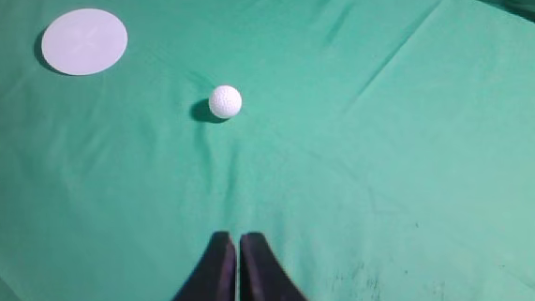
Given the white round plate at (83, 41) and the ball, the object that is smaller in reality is the ball.
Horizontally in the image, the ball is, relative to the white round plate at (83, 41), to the right.
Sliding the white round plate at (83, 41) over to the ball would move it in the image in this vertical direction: down.
